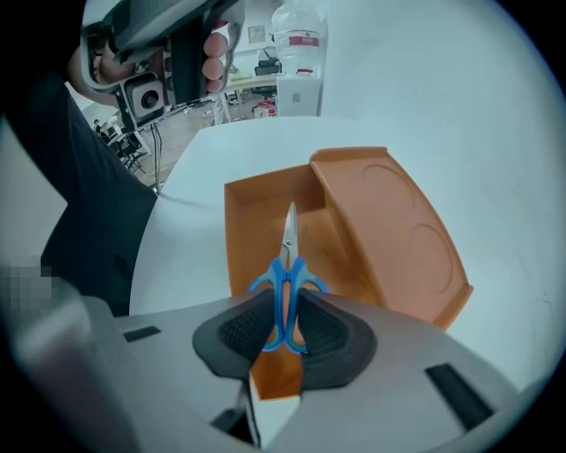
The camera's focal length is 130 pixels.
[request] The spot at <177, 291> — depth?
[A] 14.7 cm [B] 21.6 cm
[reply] [A]
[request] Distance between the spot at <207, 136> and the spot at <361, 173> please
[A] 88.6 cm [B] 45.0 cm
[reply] [B]
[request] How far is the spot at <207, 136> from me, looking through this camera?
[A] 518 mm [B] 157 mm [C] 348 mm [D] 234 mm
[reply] [C]
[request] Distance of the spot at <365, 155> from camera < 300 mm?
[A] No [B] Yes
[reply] [B]
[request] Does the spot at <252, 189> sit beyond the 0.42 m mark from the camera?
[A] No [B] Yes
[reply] [A]
